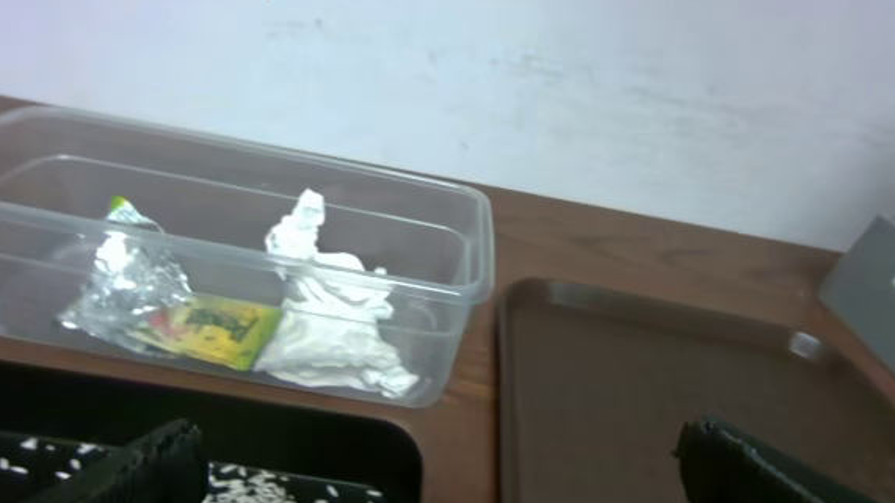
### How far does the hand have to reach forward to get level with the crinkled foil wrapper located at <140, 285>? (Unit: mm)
For the fingertips to be even with the crinkled foil wrapper located at <140, 285>, the arm must advance 157 millimetres.

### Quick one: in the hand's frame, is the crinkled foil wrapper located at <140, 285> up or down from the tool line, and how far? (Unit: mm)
The up/down offset of the crinkled foil wrapper located at <140, 285> from the tool axis, in gripper coordinates, is 51 millimetres down.

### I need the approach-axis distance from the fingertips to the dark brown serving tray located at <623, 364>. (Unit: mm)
The approach-axis offset between the TCP and the dark brown serving tray located at <623, 364> is 238 millimetres.

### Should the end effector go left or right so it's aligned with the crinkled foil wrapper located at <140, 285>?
Relative to the gripper, the crinkled foil wrapper located at <140, 285> is on the left.

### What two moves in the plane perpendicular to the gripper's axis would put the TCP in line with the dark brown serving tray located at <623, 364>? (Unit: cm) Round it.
The in-plane displacement from the gripper axis to the dark brown serving tray located at <623, 364> amounts to 14 centimetres to the right and 16 centimetres down.

